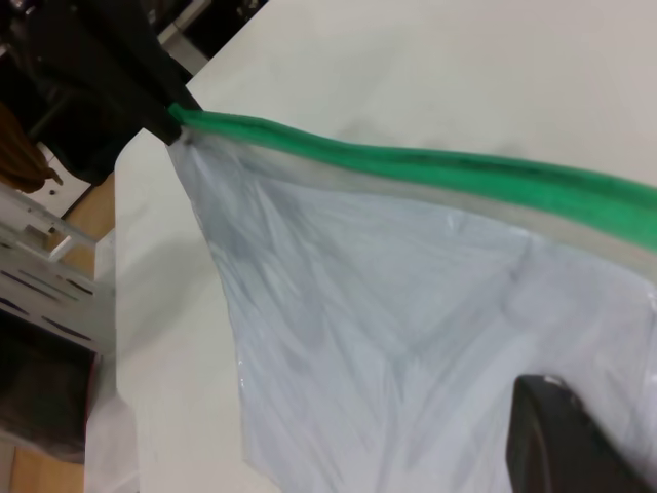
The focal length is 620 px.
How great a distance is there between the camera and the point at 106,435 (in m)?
1.101

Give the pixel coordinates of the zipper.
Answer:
(431, 169)

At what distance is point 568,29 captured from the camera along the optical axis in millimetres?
397

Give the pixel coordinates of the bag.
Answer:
(390, 329)

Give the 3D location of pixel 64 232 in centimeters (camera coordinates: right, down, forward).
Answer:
(-63.0, -4.7, 153.3)

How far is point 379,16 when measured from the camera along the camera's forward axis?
553 mm

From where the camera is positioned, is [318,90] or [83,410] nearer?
[318,90]

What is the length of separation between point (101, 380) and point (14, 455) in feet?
3.799

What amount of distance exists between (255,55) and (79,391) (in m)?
0.878

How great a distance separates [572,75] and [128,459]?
91.0 cm

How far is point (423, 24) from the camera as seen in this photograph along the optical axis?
0.503 metres

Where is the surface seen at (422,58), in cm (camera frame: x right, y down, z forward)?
(7.6, -14.9, 48.2)

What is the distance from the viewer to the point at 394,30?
0.525 metres

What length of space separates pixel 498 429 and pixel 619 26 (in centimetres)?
25.7

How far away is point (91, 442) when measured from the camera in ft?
3.691

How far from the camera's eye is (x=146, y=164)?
0.736 meters

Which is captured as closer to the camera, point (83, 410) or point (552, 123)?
point (552, 123)

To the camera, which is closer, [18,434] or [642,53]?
[642,53]

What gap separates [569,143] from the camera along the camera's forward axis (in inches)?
13.82
